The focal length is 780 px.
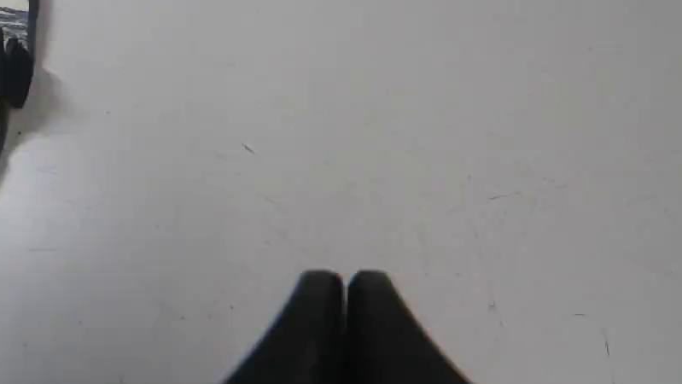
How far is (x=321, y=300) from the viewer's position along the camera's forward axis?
0.340 ft

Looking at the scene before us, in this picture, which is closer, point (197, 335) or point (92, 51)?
point (197, 335)

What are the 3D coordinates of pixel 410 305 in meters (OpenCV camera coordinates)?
(0.031, 0.051, 0.355)

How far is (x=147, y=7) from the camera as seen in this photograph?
443mm

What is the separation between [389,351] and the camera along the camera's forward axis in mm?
90

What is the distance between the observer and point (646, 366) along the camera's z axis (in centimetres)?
33.9

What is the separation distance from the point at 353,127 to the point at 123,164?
0.119 meters

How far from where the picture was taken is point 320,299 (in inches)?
4.11

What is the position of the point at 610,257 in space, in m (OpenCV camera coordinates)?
(0.125, 0.030, 0.363)

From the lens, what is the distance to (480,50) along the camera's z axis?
0.421 meters

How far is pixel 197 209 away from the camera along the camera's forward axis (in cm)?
38.2

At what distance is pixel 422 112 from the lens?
0.404 m

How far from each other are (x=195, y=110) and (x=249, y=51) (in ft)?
0.153

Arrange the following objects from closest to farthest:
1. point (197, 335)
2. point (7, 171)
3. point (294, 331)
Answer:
point (294, 331), point (197, 335), point (7, 171)

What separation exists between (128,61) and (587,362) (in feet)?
0.918

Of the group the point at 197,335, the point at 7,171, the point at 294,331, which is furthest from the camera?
the point at 7,171

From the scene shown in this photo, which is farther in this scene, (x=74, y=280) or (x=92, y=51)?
(x=92, y=51)

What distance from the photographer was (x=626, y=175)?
1.256 ft

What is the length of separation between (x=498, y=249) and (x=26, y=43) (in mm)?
276

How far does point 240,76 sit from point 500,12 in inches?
5.95

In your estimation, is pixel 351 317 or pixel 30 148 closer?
pixel 351 317

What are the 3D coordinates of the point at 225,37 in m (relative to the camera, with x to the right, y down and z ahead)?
(-0.065, -0.087, 0.431)

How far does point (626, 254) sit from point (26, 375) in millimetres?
275
